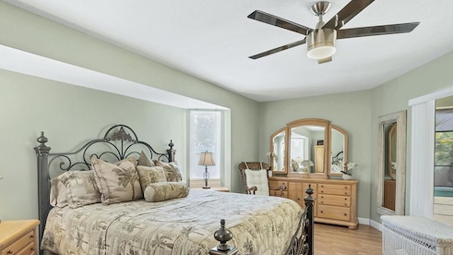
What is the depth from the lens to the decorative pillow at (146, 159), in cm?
346.9
